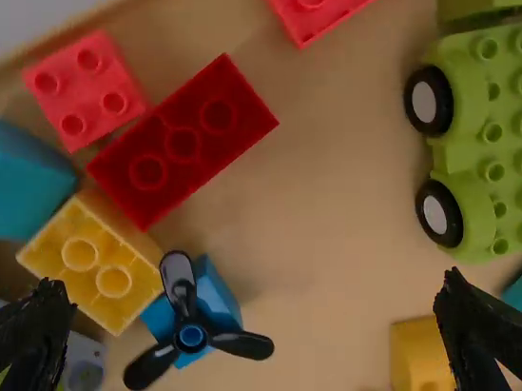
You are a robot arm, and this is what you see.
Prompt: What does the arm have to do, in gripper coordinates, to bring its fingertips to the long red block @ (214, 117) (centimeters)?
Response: 1.3 cm to the left, 2.8 cm up, 6.3 cm forward.

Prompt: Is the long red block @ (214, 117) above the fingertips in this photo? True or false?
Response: True.

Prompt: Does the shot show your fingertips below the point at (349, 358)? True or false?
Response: False.

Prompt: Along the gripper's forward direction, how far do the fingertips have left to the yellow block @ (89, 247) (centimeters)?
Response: 4.6 cm.

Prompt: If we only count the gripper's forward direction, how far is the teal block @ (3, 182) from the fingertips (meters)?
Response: 0.041 m.

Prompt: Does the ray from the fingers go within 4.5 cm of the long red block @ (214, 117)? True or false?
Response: True.

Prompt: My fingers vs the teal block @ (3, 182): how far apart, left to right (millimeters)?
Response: 84 mm to the left.

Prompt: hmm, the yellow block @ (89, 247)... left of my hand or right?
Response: Left.

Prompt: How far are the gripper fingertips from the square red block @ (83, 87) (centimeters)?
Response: 9.4 cm.

